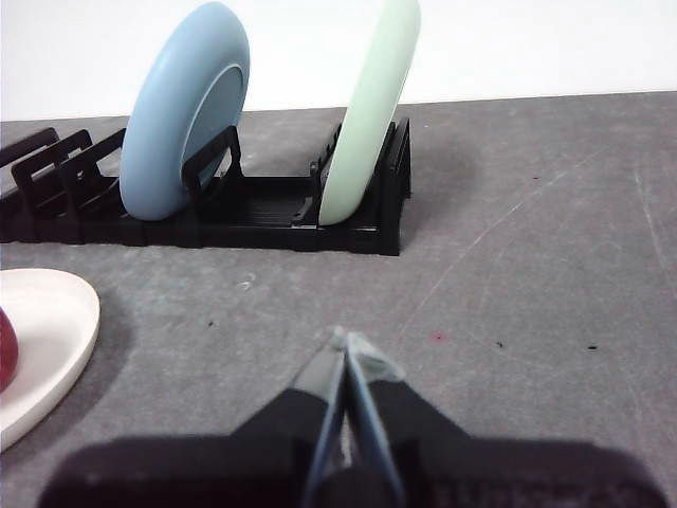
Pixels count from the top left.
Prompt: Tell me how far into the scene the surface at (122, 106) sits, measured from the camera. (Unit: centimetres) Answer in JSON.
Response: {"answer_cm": 84.2}

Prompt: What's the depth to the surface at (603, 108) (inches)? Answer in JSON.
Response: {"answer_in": 25.3}

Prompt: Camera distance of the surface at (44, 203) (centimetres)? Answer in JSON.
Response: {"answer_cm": 48.1}

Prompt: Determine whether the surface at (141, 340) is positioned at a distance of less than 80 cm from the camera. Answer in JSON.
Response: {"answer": true}

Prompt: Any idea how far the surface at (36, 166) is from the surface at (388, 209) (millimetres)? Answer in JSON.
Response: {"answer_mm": 343}

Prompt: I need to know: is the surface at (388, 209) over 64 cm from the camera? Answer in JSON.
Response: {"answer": false}

